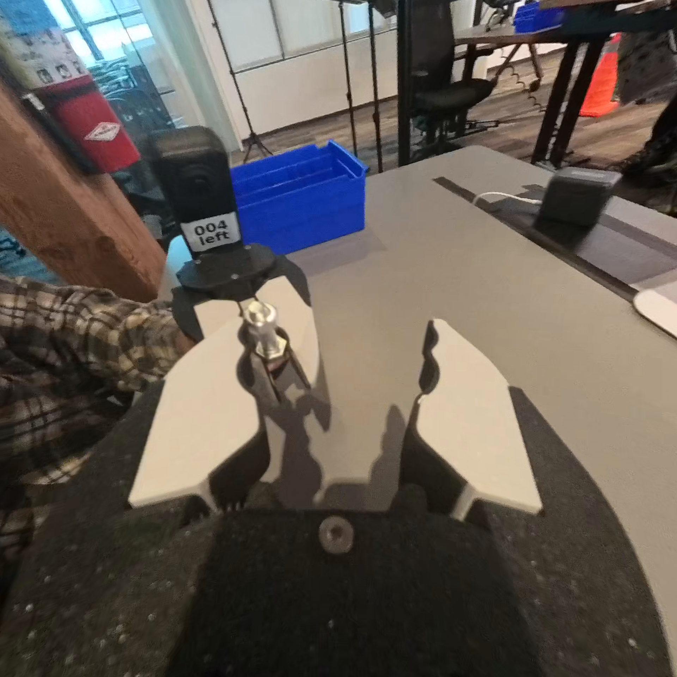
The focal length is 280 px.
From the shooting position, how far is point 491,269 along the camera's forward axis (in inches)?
15.40

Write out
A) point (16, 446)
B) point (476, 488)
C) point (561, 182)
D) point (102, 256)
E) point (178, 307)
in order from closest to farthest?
point (476, 488) < point (178, 307) < point (16, 446) < point (561, 182) < point (102, 256)

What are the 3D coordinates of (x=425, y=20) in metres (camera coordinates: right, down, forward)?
(0.596, -2.173, 1.941)

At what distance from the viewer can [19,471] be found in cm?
25.0

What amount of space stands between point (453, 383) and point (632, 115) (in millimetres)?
4014

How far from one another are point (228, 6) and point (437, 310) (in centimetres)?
512.4

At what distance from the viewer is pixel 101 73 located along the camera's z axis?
2.971 m

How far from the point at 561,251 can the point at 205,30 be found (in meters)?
4.910

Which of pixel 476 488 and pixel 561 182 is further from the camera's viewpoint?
pixel 561 182

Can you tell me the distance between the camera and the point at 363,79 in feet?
13.477

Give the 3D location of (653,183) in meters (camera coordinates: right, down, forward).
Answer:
(1.942, -0.955, 1.751)

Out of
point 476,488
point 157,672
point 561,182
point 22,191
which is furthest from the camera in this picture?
point 22,191

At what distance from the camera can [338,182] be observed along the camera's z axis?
0.435m

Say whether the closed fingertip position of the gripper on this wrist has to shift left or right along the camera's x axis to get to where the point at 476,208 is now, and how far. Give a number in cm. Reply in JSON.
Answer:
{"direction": "right", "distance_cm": 24.3}

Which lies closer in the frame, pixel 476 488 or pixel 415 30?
pixel 476 488

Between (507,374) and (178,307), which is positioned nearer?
(178,307)

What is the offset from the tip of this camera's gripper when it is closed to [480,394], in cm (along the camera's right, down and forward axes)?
(4.2, 2.6, -5.9)

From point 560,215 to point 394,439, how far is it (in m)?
0.428

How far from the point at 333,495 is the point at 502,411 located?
20.4cm

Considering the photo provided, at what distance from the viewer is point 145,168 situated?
6.829 ft

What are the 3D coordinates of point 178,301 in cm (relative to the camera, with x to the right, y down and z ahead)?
(-11.0, -2.5, 19.6)

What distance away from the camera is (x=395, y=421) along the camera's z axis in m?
0.274

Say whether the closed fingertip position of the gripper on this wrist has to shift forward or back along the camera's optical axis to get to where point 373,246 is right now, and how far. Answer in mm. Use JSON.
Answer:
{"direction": "forward", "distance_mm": 337}

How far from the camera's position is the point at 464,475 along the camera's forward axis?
6.3cm

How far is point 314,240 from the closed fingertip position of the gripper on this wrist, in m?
0.398

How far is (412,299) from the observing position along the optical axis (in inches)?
14.94

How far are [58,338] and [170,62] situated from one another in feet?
15.218
